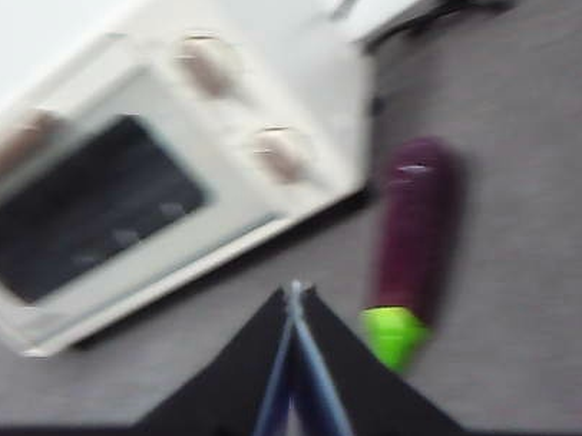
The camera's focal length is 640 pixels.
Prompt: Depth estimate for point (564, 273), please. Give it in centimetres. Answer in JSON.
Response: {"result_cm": 31.1}

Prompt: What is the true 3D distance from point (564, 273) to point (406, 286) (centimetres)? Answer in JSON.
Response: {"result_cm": 7.6}

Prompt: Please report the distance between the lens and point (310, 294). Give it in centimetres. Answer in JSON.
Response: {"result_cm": 12.5}

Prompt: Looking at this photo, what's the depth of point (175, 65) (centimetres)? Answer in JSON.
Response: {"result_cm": 40.3}

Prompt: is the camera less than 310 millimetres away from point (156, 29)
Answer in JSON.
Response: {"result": false}

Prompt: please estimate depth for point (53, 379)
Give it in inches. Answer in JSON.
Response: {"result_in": 24.0}

